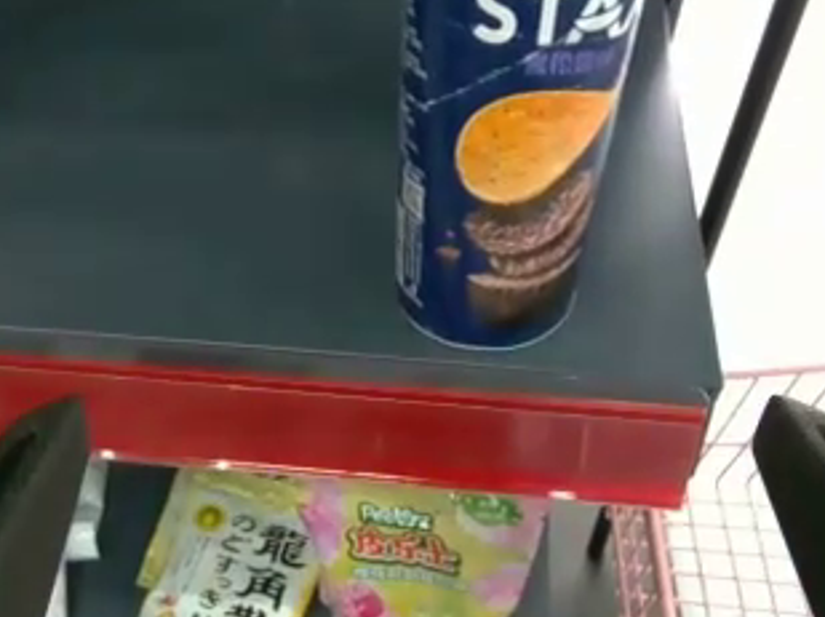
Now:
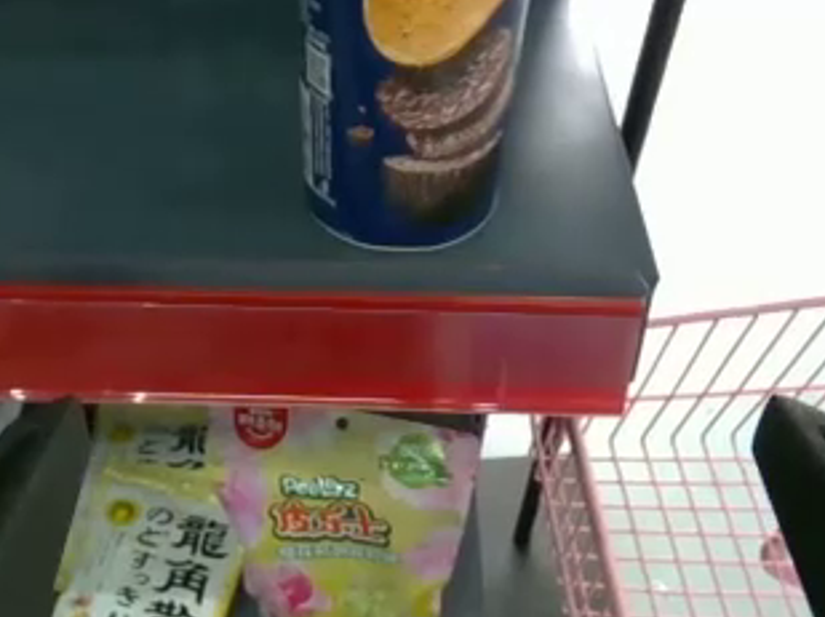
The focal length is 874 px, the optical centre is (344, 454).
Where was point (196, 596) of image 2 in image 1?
[273, 603]
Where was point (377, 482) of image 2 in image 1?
[451, 516]
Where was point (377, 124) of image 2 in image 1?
[464, 247]
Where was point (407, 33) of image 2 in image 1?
[494, 178]
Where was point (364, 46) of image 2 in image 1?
[455, 185]
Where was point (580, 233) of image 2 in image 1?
[650, 339]
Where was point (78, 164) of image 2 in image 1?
[192, 245]
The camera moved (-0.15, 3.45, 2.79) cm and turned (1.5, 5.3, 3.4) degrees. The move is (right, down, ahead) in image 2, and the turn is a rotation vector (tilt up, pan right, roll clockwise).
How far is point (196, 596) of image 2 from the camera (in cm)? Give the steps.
In image 1: (273, 603)
Lens distortion: small
Without the rotation = (273, 603) rotated by (-1.5, -5.3, -3.4) degrees = (200, 635)
Disparity in y = 635 - 596 = 39 px
Pixels from centre = 635 - 454 = 181 px
Depth = (focal length × move down - pixels from centre × move ahead) / disparity = (874 × 3.45 - 181 × 2.79) / 39 = (3015.3 - 504.99) / 39 = 2510.31 / 39 = 64.4 cm
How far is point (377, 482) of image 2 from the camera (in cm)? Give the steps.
In image 1: (451, 516)
Lens distortion: small
Without the rotation = (451, 516) rotated by (-1.5, -5.3, -3.4) degrees = (374, 534)
Disparity in y = 534 - 482 = 52 px
Pixels from centre = 534 - 454 = 80 px
Depth = (focal length × move down - pixels from centre × move ahead) / disparity = (874 × 3.45 - 80 × 2.79) / 52 = (3015.3 - 223.2) / 52 = 2792.1 / 52 = 53.7 cm
